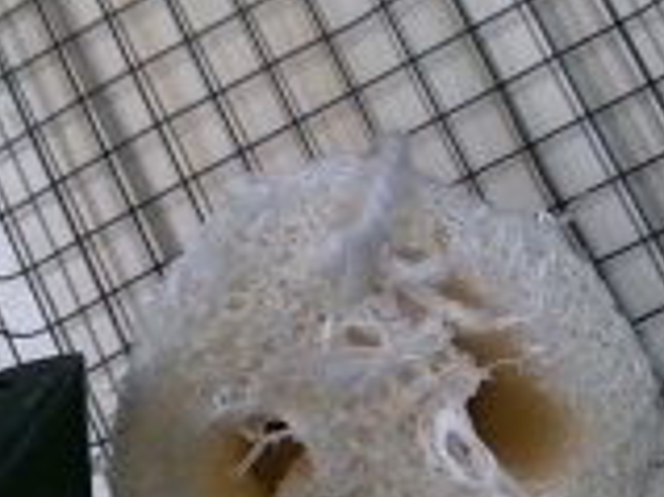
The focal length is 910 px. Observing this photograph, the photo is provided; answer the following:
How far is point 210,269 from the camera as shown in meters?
0.098

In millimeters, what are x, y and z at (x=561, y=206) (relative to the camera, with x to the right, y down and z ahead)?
(44, -8, 179)

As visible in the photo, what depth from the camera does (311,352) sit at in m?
0.097

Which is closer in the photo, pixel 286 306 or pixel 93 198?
pixel 286 306

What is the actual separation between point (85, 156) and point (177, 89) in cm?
2.4

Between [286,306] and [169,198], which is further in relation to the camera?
[169,198]

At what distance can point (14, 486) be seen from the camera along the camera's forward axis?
0.073 m

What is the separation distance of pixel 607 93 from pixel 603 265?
1.32 inches

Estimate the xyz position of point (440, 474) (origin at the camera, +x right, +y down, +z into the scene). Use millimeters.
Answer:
(12, 24, 95)

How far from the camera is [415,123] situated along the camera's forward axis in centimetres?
18.5

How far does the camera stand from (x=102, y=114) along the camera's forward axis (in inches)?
7.62

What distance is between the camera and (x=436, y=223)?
0.096 metres

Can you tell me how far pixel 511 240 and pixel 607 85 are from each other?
0.098 metres

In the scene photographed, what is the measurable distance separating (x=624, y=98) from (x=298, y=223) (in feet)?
0.350

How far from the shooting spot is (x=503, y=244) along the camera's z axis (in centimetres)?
9.6

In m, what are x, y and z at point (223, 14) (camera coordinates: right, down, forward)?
(-0.023, -0.048, 0.194)

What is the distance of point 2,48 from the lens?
0.652 ft

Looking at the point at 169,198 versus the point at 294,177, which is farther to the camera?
the point at 169,198

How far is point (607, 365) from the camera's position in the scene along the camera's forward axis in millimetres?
94

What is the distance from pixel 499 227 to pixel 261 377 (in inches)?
1.17
